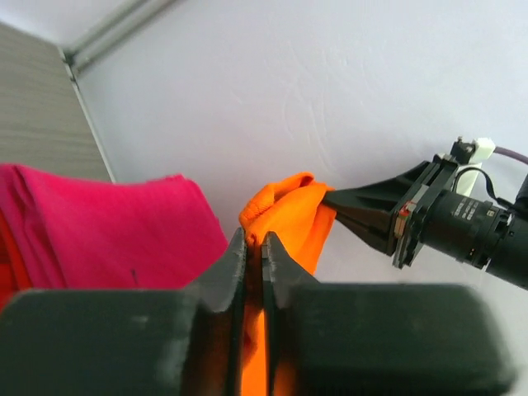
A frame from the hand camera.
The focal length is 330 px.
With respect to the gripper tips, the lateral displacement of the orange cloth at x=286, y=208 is 1.5 cm to the right.
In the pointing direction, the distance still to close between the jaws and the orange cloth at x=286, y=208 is 2.3 cm.
